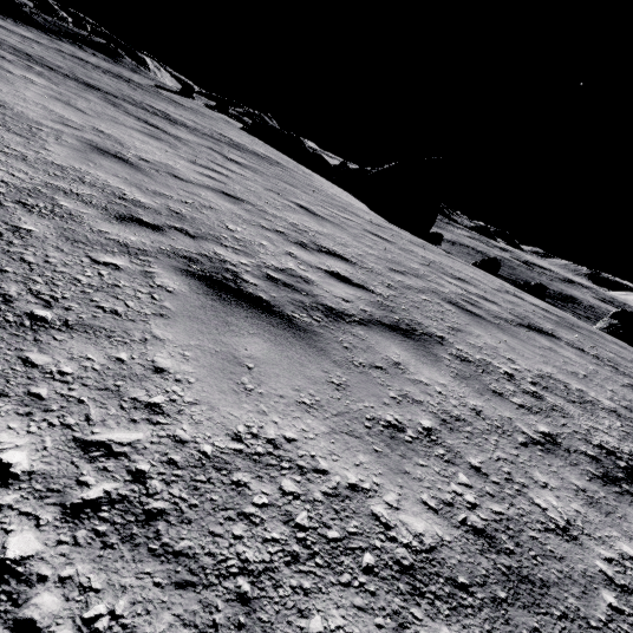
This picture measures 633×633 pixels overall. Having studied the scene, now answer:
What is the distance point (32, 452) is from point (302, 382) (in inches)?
52.7

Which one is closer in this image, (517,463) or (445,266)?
(517,463)

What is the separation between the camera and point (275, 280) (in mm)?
3649

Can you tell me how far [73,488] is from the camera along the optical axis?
1178 millimetres

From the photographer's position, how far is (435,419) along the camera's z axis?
2.51 meters

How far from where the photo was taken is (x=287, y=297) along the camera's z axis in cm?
339

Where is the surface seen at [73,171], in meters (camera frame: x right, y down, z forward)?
(-2.61, -1.55, 4.06)

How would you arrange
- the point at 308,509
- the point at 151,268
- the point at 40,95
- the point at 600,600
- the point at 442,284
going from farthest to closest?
1. the point at 40,95
2. the point at 442,284
3. the point at 151,268
4. the point at 600,600
5. the point at 308,509

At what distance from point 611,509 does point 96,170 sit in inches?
226

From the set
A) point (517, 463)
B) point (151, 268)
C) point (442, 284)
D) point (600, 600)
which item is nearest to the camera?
point (600, 600)

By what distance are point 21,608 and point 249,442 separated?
882 millimetres

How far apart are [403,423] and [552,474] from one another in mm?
1105

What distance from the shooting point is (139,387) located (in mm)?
1675

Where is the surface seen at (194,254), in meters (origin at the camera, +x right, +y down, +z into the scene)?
(-1.09, -0.55, 3.37)

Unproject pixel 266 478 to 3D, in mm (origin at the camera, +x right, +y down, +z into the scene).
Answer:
(-203, 657, 1516)

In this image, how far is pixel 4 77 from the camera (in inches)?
304

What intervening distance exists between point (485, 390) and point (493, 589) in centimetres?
203

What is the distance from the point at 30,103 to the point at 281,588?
8.38 meters

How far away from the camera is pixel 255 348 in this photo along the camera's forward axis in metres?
2.38

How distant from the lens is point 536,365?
4662mm

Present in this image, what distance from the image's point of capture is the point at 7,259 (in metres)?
2.13

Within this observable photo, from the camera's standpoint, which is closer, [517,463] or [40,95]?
[517,463]

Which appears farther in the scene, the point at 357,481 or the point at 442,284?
the point at 442,284
